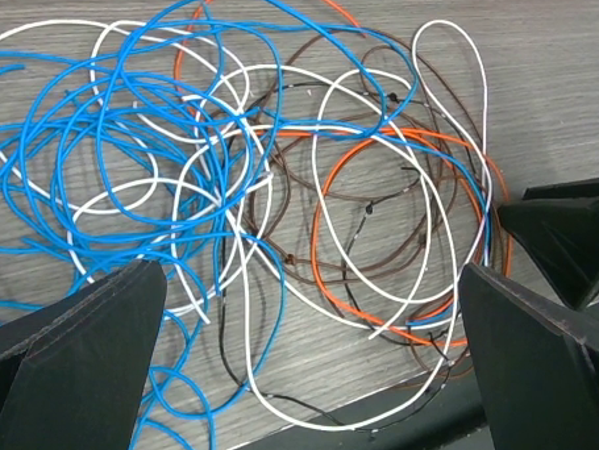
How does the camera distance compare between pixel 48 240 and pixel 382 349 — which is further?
pixel 382 349

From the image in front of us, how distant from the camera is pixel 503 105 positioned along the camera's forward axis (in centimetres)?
35.0

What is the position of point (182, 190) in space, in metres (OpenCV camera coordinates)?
(-0.057, -0.017, 0.256)

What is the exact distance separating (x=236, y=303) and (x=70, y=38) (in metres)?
0.150

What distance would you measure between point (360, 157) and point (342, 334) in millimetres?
101

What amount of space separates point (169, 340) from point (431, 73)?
227 mm

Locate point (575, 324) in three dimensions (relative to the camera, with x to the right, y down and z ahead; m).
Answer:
(0.052, 0.019, 0.094)

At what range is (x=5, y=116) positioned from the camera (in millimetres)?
232

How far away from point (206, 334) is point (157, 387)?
33 mm

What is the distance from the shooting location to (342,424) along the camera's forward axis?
282 mm

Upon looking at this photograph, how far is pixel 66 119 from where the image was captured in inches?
9.24

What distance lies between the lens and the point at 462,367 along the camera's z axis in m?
0.314

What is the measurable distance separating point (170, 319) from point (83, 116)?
102mm

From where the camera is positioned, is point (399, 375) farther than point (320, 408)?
Yes

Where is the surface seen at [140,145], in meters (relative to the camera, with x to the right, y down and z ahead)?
(-0.076, -0.038, 0.251)

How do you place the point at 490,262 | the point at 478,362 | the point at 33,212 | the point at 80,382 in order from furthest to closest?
the point at 490,262 → the point at 33,212 → the point at 478,362 → the point at 80,382

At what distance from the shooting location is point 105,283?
0.400 feet

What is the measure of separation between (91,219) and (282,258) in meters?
0.095

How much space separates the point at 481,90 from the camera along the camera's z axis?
0.344m

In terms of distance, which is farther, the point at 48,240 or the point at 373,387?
the point at 373,387

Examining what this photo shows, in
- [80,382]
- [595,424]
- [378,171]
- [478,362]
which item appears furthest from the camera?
[378,171]

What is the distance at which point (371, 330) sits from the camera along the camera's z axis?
0.288 meters

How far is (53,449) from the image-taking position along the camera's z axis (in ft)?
0.297
